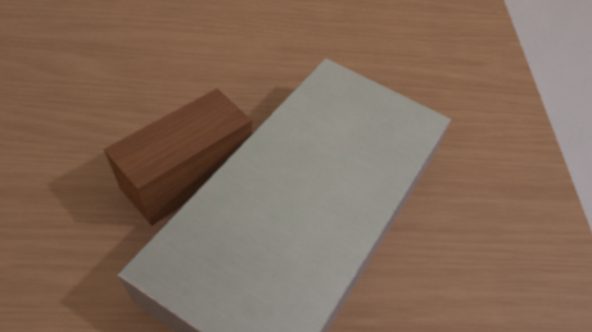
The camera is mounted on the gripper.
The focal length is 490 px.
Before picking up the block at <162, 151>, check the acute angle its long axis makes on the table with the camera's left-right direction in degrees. 42
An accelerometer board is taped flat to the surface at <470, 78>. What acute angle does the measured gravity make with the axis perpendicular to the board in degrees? 0
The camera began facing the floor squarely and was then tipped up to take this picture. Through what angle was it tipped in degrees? 36
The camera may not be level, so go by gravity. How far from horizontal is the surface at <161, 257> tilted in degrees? 0
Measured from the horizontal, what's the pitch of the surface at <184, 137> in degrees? 0
